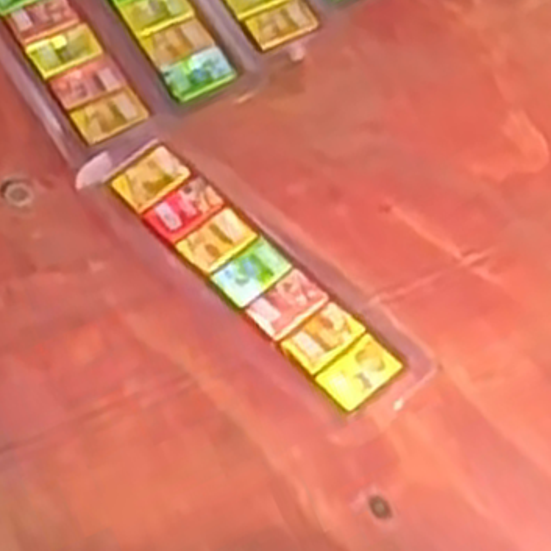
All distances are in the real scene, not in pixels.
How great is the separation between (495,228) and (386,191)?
0.136ft

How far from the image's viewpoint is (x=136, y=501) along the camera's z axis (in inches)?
15.14

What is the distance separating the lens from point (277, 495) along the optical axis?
39.0cm

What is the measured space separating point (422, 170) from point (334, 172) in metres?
0.032

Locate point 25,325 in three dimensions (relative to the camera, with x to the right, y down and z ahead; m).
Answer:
(-0.084, 0.017, 0.411)

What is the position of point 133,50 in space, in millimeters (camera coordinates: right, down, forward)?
(-53, -84, 461)

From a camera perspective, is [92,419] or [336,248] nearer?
[92,419]

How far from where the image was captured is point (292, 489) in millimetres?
391

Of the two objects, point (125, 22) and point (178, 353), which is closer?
point (178, 353)

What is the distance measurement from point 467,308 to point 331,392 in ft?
0.198

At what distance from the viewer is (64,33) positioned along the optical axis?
464 mm

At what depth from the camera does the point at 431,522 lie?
390mm

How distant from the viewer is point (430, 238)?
442 mm

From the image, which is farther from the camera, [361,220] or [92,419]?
[361,220]

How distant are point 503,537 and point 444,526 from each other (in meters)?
0.019

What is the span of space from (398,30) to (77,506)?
22.4 cm

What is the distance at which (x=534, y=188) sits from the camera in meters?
0.453

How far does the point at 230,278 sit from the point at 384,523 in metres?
0.097

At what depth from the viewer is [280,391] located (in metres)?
0.407

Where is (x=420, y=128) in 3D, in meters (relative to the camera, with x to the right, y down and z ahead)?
(0.054, -0.055, 0.461)

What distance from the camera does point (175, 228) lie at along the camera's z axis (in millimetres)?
427
